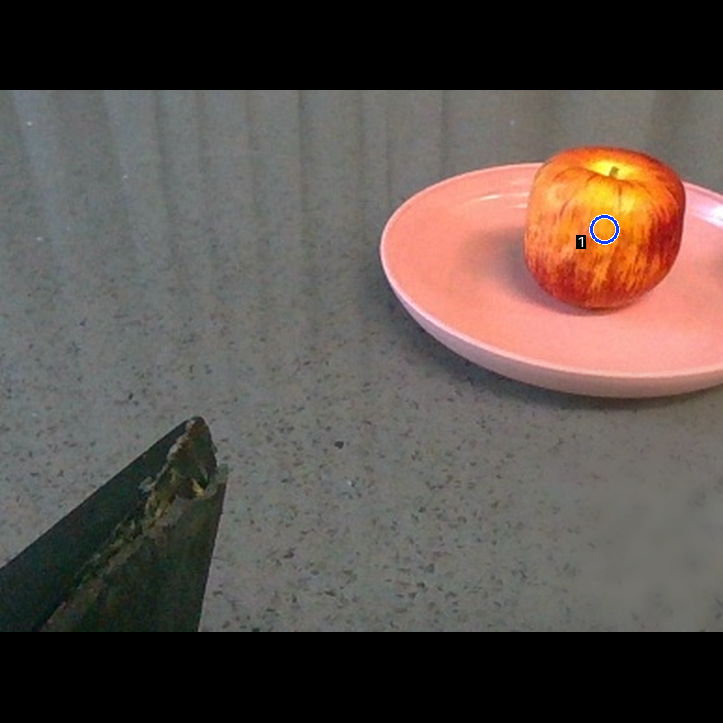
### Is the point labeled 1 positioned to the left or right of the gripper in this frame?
Right.

